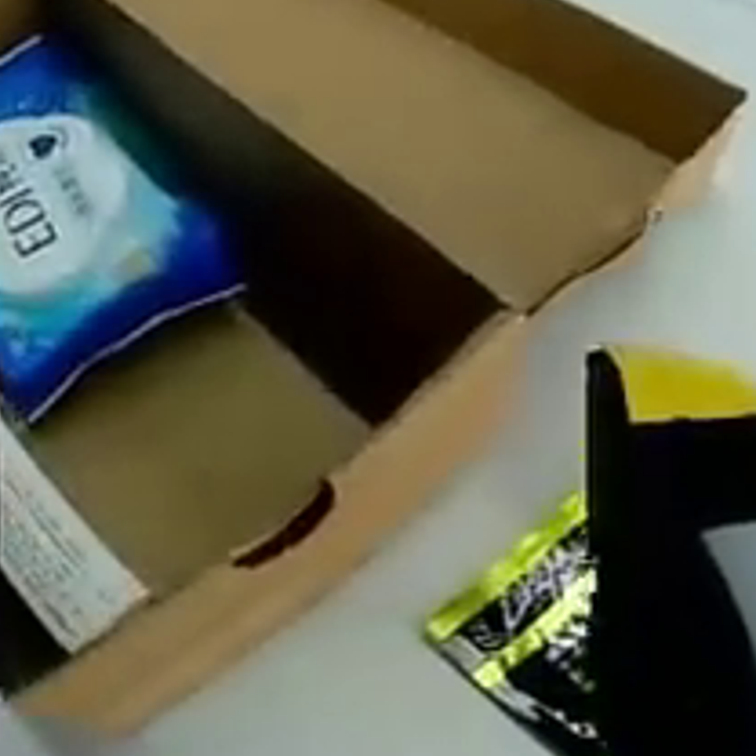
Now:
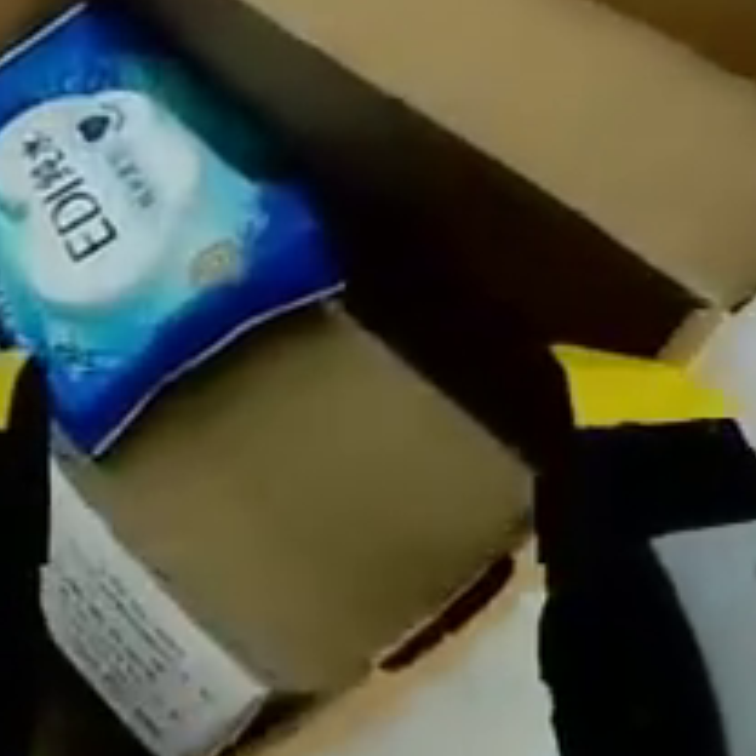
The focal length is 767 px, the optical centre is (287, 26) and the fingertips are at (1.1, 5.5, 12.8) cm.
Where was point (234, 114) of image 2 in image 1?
[159, 140]
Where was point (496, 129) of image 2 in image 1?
[364, 163]
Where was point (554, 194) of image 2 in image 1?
[399, 216]
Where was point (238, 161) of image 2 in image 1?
[160, 180]
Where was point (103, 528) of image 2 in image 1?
[36, 469]
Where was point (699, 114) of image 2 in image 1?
[556, 155]
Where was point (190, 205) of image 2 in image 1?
[119, 214]
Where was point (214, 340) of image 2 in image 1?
[135, 327]
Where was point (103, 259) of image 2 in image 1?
[45, 257]
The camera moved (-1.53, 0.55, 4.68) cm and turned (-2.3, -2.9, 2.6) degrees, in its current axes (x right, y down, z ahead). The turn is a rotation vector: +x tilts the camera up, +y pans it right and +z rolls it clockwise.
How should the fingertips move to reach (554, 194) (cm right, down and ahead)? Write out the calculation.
Match in image 1: (399, 216)
Lens distortion: too large to triangulate
Depth by eye ≈ 15.2 cm
Right of the camera ≈ 5.6 cm
Down from the camera ≈ 3.5 cm
Offset = (right, down, depth) − fingertips = (5.6, 3.5, 15.2) − (1.1, 5.5, 12.8) = (4.5, -2.0, 2.4) cm
Would closing now pinch that exact spot? no
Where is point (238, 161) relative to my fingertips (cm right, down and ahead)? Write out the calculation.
Match in image 1: (160, 180)
Lens distortion: small
Corrected for the turn = (160, 180) rotated by (2.3, 2.9, -2.6) degrees = (207, 152)
Shift in x = 207 − 238 = -31 px
Pixels from centre = 207 − 287 = -80 px
Depth = (focal length × move right − pixels from centre × move ahead) ÷ shift = (767 × (-1.53) − (-80) × 4.68) ÷ (-31) = (-1173.51 − (-374.4)) ÷ (-31) = -799.11 ÷ (-31) = 25.8 cm
Right of the camera = (x − centre x) × depth ÷ focal length = (238 − 287) × 25.8 ÷ 767 = -1.6 cm
Down from the camera = (y − centre y) × depth ÷ focal length = (161 − 26) × 25.8 ÷ 767 = 4.5 cm
Offset = (right, down, depth) − fingertips = (-1.6, 4.5, 25.8) − (1.1, 5.5, 12.8) = (-2.7, -1.0, 13.0) cm
Would closing now pinch that exact spot? no
